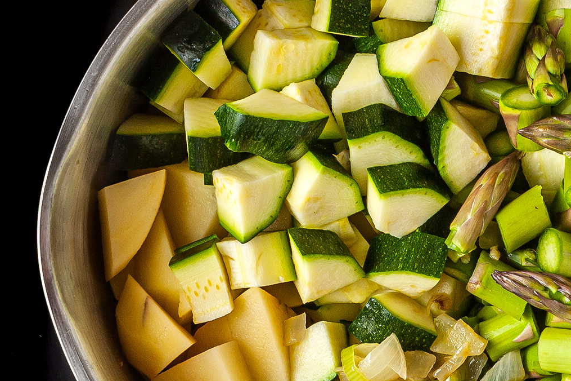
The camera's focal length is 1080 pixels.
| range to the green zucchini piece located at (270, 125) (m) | 0.33 |
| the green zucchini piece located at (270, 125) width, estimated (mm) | 22 |
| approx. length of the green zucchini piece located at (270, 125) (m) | 0.03 |
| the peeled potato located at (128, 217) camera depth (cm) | 35 |
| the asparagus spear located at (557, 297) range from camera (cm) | 35 |
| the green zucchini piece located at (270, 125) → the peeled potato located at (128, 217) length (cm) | 6 |
